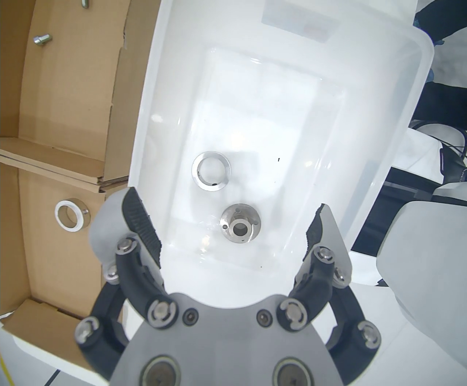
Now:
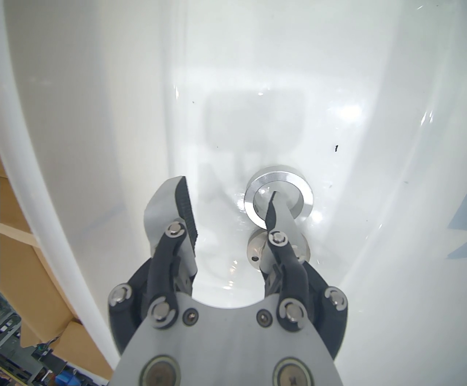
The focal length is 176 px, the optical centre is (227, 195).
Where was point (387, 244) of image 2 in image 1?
[307, 225]
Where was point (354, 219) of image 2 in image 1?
[287, 205]
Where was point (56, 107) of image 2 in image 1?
[108, 100]
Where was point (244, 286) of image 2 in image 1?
[213, 254]
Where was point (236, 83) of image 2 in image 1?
[230, 115]
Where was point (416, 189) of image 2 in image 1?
[321, 189]
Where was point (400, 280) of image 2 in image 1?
hidden
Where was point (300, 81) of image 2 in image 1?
[263, 122]
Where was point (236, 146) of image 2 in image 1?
[224, 149]
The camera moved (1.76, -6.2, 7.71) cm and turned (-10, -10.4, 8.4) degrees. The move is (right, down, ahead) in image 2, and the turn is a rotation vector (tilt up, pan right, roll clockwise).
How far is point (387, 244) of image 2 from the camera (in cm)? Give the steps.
Same point in image 1: (307, 225)
Lens distortion: too large to triangulate
Depth by eye ≈ 14.4 cm
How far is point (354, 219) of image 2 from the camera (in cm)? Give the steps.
Same point in image 1: (287, 205)
Lens distortion: small
Corrected for the turn = (287, 205) rotated by (10, 10.4, -8.4) degrees = (325, 161)
Parallax in y = 161 - 219 = -58 px
Pixels from centre = 161 - 195 = -34 px
Depth = (focal length * move down - pixels from centre * move ahead) / parallax = (176 * (-6.2) - (-34) * 7.71) / (-58) = (-1091.2 - (-262.14)) / (-58) = -829.06 / (-58) = 14.3 cm
